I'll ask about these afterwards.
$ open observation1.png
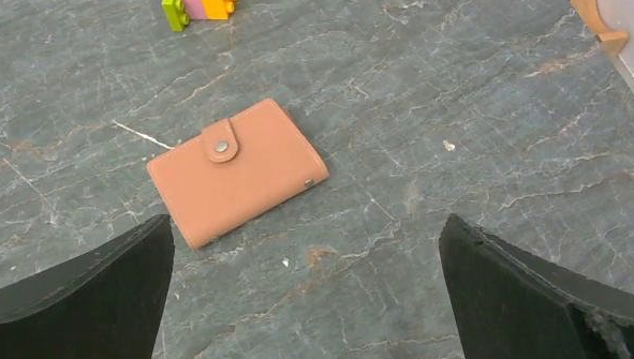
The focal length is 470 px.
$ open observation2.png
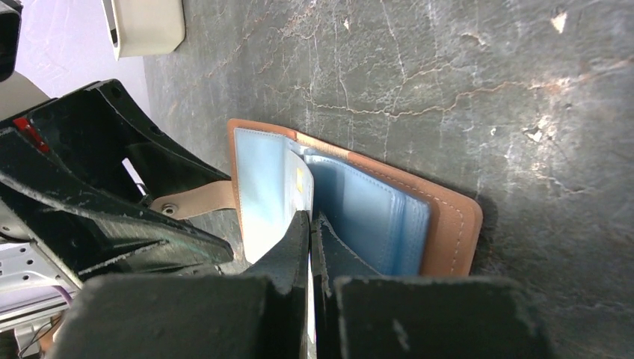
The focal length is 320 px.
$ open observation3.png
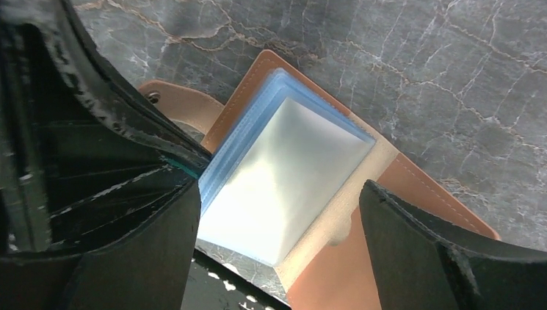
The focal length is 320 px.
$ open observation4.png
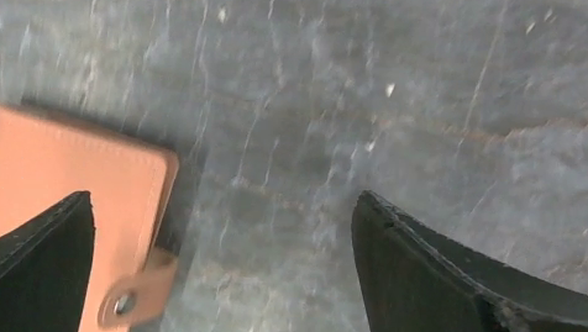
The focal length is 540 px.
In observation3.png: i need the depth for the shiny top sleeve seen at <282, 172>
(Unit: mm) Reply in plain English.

The distance between the camera and the shiny top sleeve seen at <282, 172> comes out to 159 mm.

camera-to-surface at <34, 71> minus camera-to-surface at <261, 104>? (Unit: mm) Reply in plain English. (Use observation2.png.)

Behind the surface at <261, 104>, at a greater camera distance, sits the surface at <34, 71>, by 399 mm.

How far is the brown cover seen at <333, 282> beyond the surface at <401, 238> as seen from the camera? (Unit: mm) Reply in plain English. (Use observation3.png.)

The extra depth of the brown cover seen at <333, 282> over the surface at <401, 238> is 75 mm.

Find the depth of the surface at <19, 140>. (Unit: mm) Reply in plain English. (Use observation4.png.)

Measured from the camera, the surface at <19, 140> is 195 mm away.

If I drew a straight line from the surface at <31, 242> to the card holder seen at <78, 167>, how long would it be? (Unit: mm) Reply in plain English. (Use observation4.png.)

The distance separating the surface at <31, 242> and the card holder seen at <78, 167> is roughly 102 mm.

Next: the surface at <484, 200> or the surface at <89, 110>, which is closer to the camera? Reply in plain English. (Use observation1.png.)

Of the surface at <484, 200> and the surface at <89, 110>, nearest the camera position is the surface at <484, 200>.

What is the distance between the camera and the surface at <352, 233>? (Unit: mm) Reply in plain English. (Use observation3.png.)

The photo places the surface at <352, 233> at a depth of 172 mm.

